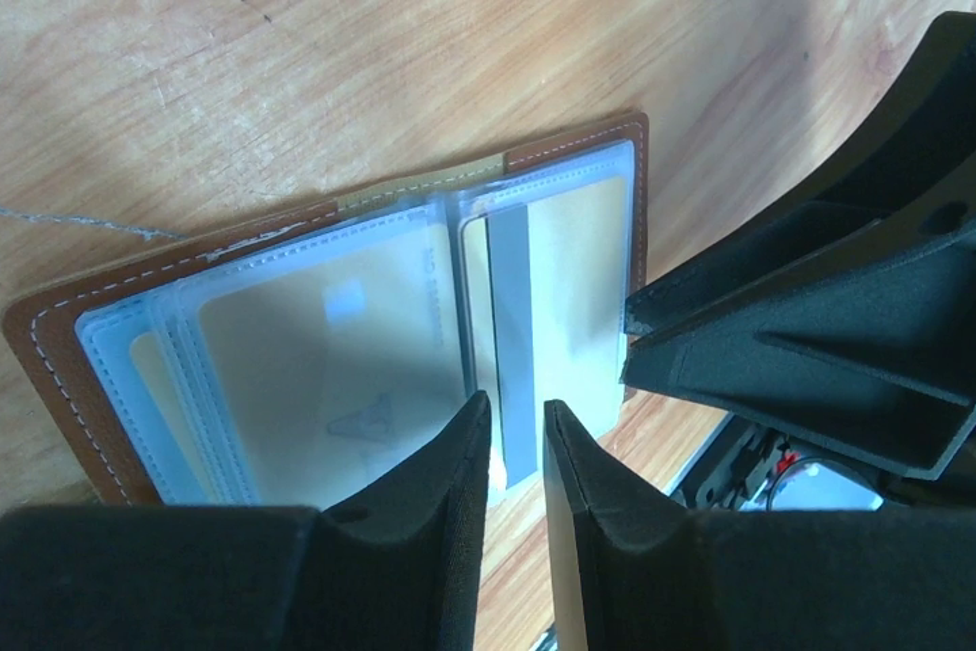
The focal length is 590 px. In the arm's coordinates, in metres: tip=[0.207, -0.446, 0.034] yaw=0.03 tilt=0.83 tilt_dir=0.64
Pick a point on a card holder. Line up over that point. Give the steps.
Card holder: at (255, 360)
Going straight down, the gripper lands at: (497, 392)
Offset right in the image ≈ -0.056 m
Offset up in the image ≈ 0.028 m
Image right, in the arm's axes = (cos(yaw), sin(yaw)) = (cos(0.03), sin(0.03)) = (1.000, 0.030)
Image up, in the arm's axes = (-sin(yaw), cos(yaw)) = (-0.030, 1.000)
Move = offset right × image right + offset up × image up = -0.056 × (1.000, 0.030) + 0.028 × (-0.030, 1.000) = (-0.057, 0.026) m
Target = tip + move = (0.207, -0.446) + (-0.057, 0.026) = (0.150, -0.420) m
Length of the move = √((-0.057)² + 0.026²) = 0.063 m
Lined up to begin with (within 0.02 m)? 0.063 ≥ 0.02, so no
